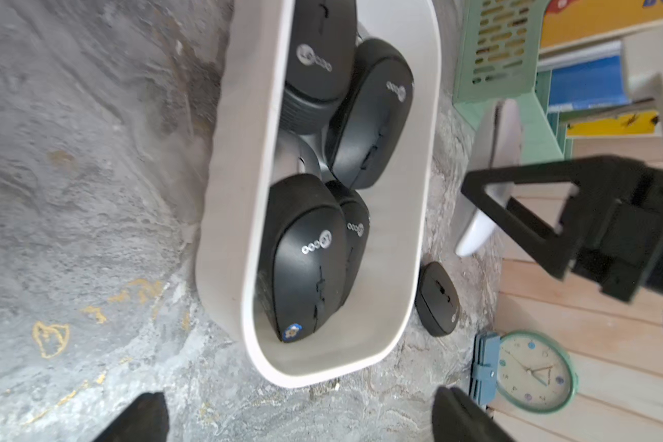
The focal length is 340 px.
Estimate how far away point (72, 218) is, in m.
0.155
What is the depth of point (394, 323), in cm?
24.5
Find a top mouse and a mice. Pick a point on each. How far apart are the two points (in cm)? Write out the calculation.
Top mouse: pixel (324, 19), depth: about 17.8 cm
Mice: pixel (303, 241), depth: about 17.8 cm
Offset across the image: about 10.8 cm
Depth offset = 17.8 - 17.8 = 0.0 cm
Total distance = sqrt(offset across the image^2 + depth offset^2) = sqrt(10.8^2 + 0.0^2) = 10.8 cm
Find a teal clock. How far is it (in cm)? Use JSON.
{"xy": [538, 379], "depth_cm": 56.9}
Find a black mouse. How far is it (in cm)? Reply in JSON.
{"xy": [368, 121], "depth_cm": 22.2}
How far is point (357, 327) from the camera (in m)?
0.248
